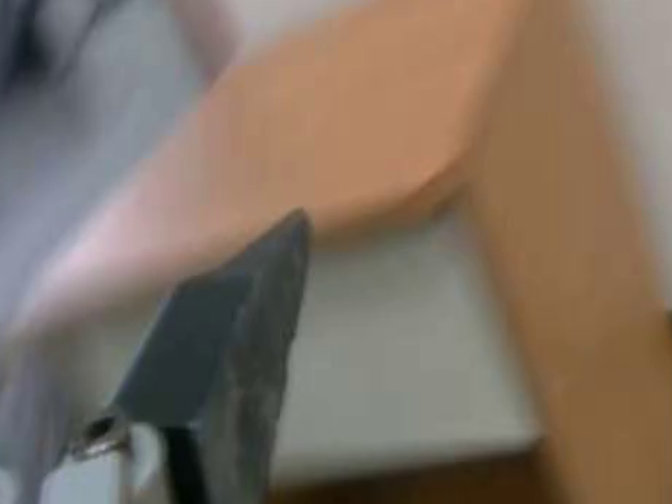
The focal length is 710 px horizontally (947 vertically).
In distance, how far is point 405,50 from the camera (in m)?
0.529

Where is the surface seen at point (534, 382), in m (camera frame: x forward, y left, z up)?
(0.444, -0.125, -0.062)

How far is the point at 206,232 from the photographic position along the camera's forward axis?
50.0 cm

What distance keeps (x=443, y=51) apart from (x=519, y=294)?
5.81 inches

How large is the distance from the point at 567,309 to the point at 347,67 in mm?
227

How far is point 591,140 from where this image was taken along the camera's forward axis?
1.866 feet

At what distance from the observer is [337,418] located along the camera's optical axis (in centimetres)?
55.3

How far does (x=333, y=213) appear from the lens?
1.362ft

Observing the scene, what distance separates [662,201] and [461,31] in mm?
376

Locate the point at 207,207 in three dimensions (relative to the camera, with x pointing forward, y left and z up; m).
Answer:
(0.529, 0.089, 0.025)

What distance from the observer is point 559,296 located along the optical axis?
0.469 meters

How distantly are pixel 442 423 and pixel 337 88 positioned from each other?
20.5 centimetres

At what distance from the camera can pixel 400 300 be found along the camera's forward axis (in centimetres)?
45.7

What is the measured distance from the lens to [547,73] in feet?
1.629

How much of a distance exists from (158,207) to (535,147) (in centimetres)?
29.9

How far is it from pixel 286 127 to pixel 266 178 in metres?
0.061

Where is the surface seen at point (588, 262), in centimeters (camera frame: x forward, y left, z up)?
(52.6, -19.2, -0.7)

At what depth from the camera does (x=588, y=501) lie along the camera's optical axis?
46.8 centimetres
